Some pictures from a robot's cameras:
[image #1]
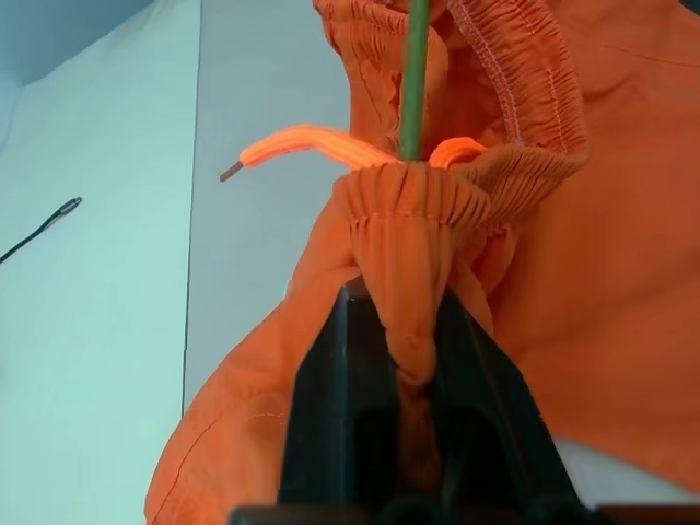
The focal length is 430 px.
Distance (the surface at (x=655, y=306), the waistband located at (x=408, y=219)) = 18.4 centimetres
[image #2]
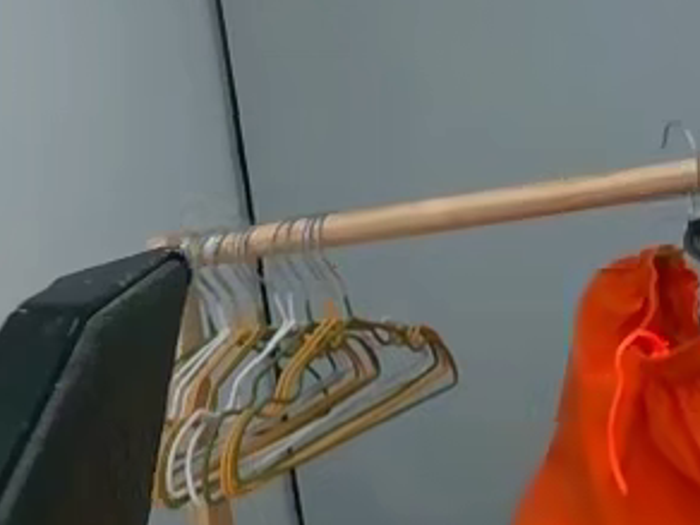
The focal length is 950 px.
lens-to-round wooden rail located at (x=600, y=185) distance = 66.2 centimetres
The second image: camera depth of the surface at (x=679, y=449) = 50.8 centimetres
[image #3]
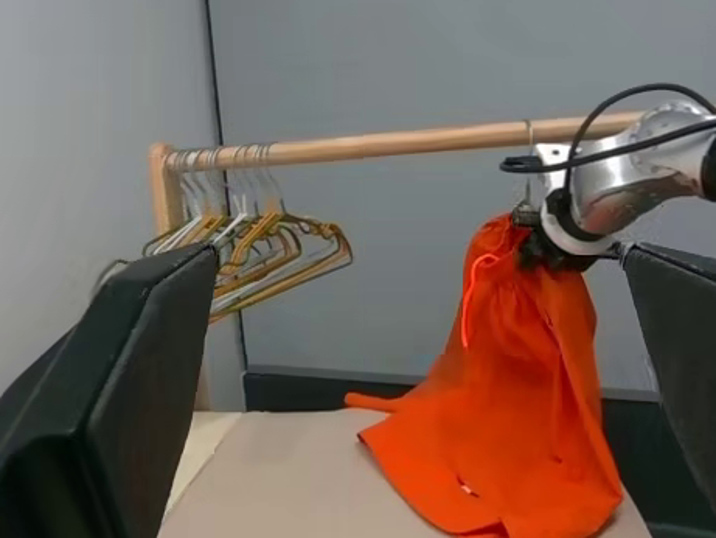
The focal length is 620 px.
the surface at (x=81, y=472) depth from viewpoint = 6.5 centimetres
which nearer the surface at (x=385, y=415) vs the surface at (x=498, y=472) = the surface at (x=498, y=472)
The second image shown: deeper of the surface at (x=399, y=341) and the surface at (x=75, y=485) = the surface at (x=399, y=341)
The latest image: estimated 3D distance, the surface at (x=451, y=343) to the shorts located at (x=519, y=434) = 12.2 centimetres
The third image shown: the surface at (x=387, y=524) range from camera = 48.9 centimetres
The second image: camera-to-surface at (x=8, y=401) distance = 7.2 centimetres
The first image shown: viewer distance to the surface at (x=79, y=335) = 38.4 centimetres
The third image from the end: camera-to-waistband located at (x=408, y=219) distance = 6.6 centimetres
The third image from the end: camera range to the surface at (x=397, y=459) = 6.1 centimetres
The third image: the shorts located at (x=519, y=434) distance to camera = 54.0 centimetres
